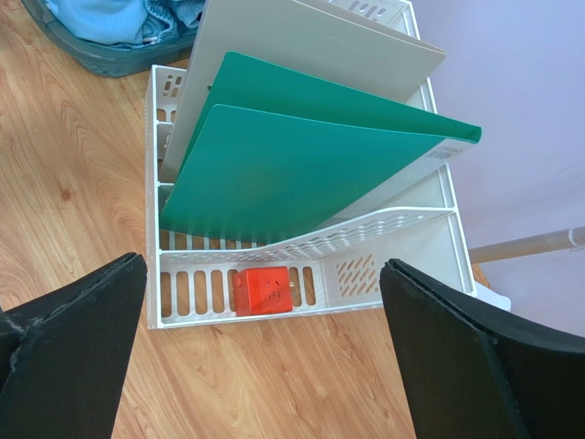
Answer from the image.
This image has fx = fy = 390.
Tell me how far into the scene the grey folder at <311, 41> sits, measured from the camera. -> 14.1 inches
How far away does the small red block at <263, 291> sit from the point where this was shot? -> 19.6 inches
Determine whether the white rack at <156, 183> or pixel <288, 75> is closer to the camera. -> Pixel <288, 75>
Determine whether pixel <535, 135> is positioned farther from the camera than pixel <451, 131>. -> Yep
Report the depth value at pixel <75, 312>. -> 3.6 inches
